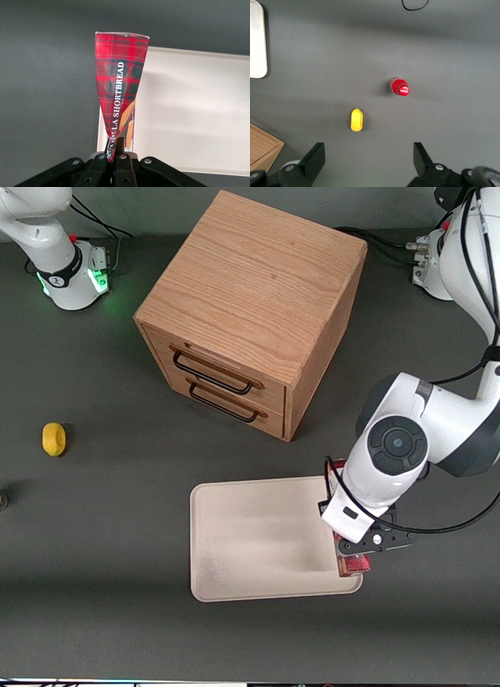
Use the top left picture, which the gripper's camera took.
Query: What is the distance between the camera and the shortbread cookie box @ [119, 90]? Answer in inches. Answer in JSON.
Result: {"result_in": 4.5}
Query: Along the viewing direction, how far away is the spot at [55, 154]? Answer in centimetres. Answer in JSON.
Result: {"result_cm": 34.4}
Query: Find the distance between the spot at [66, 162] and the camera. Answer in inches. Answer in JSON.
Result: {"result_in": 4.3}
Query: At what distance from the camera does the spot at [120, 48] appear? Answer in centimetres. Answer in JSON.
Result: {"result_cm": 11.2}
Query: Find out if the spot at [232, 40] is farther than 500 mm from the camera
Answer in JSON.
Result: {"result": false}
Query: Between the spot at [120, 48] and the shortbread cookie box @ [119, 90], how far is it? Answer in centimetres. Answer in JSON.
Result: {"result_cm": 3.1}
